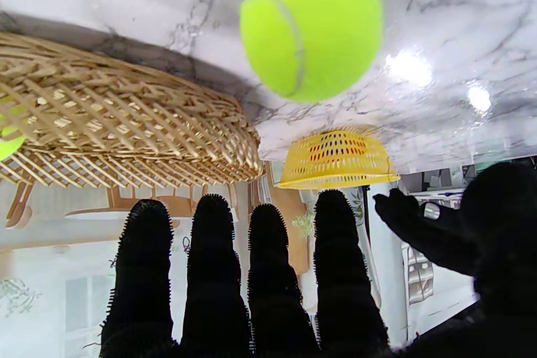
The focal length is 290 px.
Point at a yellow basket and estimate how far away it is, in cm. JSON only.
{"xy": [338, 159], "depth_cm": 37.8}
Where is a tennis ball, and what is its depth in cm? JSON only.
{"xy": [312, 22], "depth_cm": 11.1}
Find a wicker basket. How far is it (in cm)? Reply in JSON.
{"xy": [122, 126], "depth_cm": 17.7}
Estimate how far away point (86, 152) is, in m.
0.33
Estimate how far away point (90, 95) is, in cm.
17.3
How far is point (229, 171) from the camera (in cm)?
33.7
